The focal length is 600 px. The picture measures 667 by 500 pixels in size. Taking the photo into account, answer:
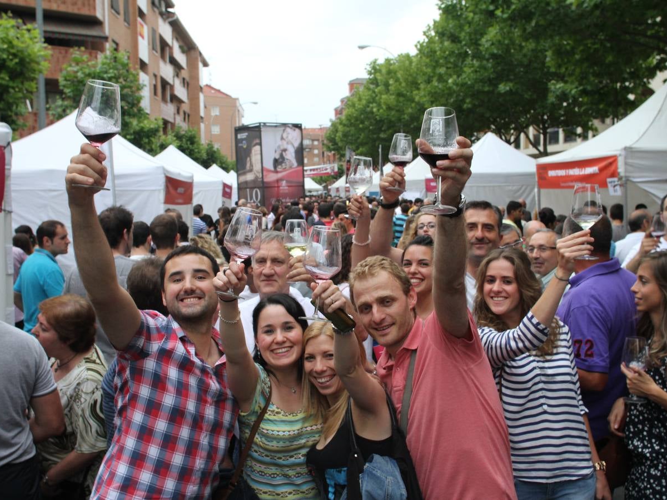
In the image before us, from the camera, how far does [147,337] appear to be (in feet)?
8.49

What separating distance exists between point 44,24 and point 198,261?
101 feet

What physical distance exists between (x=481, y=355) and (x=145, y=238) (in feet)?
15.3

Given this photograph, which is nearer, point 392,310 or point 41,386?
point 392,310

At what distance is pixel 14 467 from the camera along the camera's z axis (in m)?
3.12

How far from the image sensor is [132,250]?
6.36 metres

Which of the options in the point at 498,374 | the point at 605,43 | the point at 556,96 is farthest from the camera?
the point at 556,96

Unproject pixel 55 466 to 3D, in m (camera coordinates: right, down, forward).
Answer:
(-1.59, 1.24, 3.41)

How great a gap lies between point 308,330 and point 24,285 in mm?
4179

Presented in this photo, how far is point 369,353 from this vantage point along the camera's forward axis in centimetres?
419

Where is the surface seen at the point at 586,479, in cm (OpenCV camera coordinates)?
(127, 115, 302)

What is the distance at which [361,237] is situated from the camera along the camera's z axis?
4281 millimetres

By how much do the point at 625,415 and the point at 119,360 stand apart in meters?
2.90

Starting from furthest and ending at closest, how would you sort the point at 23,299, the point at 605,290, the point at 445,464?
the point at 23,299 > the point at 605,290 > the point at 445,464

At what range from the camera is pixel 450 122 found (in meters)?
2.02

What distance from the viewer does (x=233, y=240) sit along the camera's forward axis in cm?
249

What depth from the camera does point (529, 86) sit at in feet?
77.6

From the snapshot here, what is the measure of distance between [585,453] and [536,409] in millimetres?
372

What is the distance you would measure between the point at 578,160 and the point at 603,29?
421 centimetres

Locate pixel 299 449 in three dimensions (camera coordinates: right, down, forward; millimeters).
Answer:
(-153, 906, 2709)

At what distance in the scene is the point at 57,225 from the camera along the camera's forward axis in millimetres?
6381

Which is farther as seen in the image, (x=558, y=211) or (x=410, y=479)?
(x=558, y=211)

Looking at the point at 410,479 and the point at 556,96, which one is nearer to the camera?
the point at 410,479
